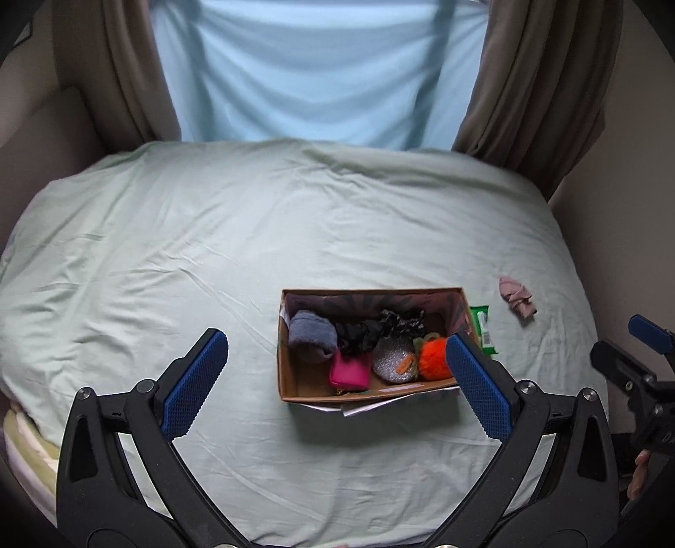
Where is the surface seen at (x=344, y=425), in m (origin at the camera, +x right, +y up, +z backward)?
(0.010, -0.256, -0.352)

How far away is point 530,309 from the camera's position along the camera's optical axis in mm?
465

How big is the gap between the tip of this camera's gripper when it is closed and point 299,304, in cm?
28.1

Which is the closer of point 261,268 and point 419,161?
point 261,268

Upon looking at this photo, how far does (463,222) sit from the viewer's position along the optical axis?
2.048ft

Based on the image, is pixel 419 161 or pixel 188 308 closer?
pixel 188 308

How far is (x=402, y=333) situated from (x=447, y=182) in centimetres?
49.6

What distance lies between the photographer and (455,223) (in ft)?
2.03

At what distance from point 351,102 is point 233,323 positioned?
84.1 cm

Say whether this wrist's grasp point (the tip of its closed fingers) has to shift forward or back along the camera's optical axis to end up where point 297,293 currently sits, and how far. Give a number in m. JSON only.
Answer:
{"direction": "forward", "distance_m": 0.258}

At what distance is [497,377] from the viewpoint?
71 mm

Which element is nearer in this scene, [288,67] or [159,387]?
[159,387]

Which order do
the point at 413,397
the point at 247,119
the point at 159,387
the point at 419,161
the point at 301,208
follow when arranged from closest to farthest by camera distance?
the point at 159,387 → the point at 413,397 → the point at 301,208 → the point at 419,161 → the point at 247,119

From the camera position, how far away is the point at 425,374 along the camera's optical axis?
36.2 cm

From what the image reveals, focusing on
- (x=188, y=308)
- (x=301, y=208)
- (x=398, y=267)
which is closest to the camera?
(x=188, y=308)

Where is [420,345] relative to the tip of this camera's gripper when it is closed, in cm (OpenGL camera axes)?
(13.1, -9.7, -25.6)

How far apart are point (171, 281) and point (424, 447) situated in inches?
22.46

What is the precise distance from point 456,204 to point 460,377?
0.66 meters

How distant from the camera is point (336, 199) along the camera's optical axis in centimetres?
62.8

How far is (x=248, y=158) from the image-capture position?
697 millimetres

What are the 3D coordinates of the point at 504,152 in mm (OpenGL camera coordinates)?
(606, 402, -746)

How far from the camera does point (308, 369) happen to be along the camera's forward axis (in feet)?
1.31

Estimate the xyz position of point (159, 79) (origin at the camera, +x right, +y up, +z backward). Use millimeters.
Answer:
(-654, 671, -599)

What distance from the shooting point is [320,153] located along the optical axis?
698 millimetres

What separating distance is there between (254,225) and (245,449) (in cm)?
45.5

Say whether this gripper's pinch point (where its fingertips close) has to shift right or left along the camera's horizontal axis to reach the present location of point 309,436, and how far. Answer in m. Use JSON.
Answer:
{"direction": "left", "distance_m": 0.045}

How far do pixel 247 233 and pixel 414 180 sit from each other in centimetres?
46.3
